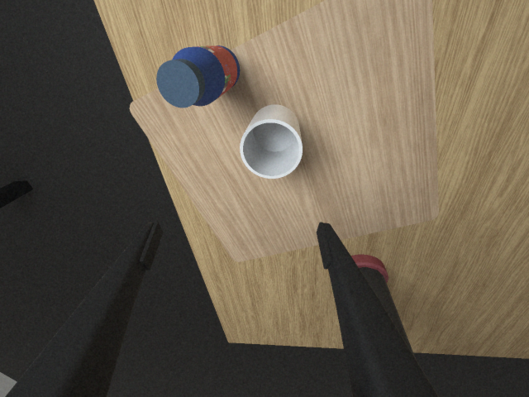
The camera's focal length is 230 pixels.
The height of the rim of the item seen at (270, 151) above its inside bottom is 64 mm.
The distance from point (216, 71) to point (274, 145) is 129 mm.
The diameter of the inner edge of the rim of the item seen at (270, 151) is 57 mm.
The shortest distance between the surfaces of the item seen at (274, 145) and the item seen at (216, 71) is 37 mm.
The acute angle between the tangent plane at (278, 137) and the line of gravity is 90°.
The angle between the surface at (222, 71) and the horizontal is 89°.
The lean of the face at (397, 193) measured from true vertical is 90°.
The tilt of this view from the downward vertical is 34°.
